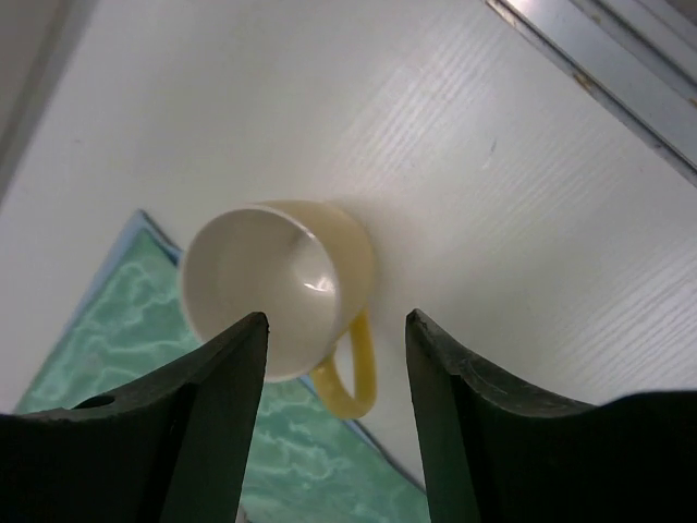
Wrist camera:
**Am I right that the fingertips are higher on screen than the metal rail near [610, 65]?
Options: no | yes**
no

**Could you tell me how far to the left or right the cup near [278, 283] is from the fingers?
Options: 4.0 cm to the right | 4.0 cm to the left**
4.0 cm to the left

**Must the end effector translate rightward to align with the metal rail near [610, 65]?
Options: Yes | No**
Yes

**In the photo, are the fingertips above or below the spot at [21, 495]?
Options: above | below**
above

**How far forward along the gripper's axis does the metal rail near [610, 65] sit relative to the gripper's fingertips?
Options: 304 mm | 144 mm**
144 mm

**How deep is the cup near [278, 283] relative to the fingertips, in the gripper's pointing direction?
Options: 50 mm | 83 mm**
83 mm

